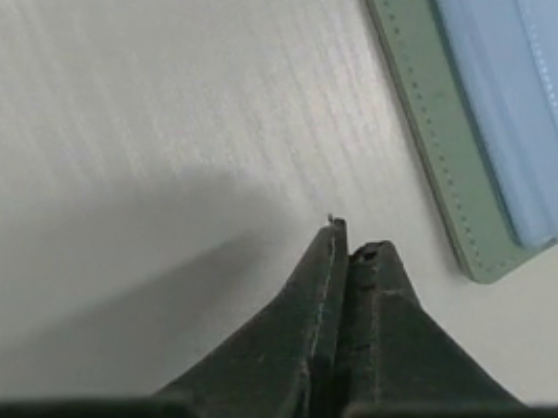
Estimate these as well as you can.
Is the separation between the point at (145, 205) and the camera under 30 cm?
Yes.

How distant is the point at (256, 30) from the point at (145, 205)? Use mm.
40 mm.

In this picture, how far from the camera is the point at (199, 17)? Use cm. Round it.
16 cm.

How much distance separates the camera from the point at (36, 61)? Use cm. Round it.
15 cm.

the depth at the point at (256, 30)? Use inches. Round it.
6 in.

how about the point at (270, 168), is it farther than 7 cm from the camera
Yes.

